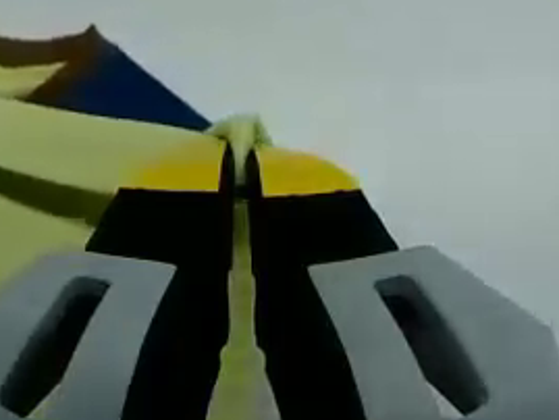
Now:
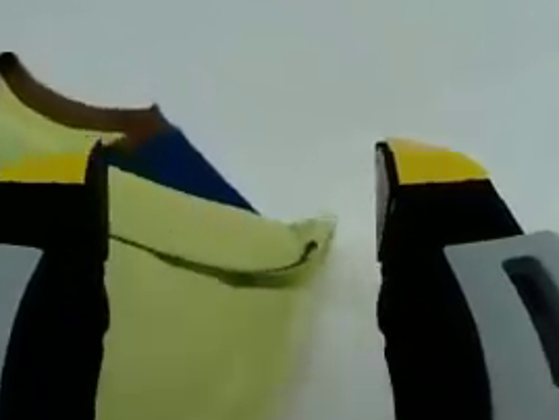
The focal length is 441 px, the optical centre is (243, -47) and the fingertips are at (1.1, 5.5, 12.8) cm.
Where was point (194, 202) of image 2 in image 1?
[123, 127]
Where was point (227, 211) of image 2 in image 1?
[158, 130]
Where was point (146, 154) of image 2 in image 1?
[83, 81]
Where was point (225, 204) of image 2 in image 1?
[157, 123]
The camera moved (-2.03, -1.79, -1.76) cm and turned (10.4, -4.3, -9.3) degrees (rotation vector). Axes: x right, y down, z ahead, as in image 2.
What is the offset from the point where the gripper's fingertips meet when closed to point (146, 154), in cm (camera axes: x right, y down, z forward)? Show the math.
Match in image 1: (83, 81)
Lens distortion: large, but it has little effect on this depth
Corrected for the turn = (83, 81) rotated by (-10.4, 4.3, 9.3) degrees = (84, 142)
Disparity in x = 84 - 146 = -62 px
Pixels from centre = 84 - 243 = -159 px
Depth = (focal length · move right - pixels from centre · move ahead) / disparity = (441 · (-2.03) - (-159) · (-1.76)) / (-62) = (-895.23 - 279.84) / (-62) = -1175.07 / (-62) = 19.0 cm
Right of the camera ≈ -4.6 cm
Down from the camera ≈ 9.5 cm
Offset = (right, down, depth) - fingertips = (-4.6, 9.5, 19.0) - (1.1, 5.5, 12.8) = (-5.7, 4.0, 6.2) cm
Between the fingers? no
